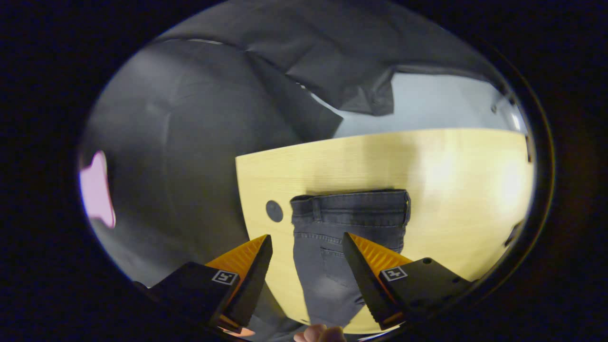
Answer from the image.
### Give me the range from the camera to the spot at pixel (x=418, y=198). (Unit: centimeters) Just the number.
17.3

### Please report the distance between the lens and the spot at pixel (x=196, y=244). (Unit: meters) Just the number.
0.301

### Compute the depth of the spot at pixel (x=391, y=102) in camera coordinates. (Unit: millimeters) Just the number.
771

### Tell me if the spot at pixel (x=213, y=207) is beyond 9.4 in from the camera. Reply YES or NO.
YES

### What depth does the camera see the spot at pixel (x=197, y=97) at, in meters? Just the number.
0.295

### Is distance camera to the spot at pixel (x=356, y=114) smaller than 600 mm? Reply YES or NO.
NO

